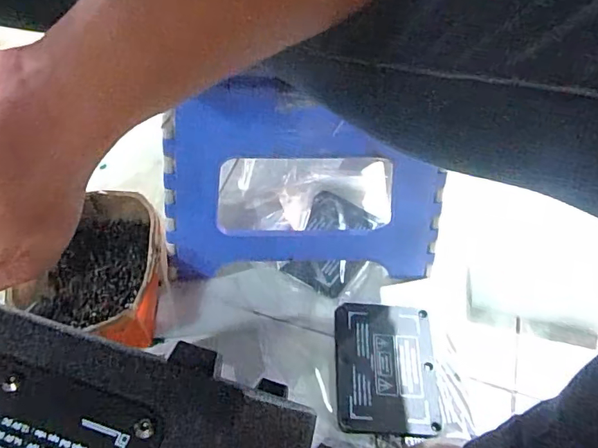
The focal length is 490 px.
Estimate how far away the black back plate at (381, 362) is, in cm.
53.4
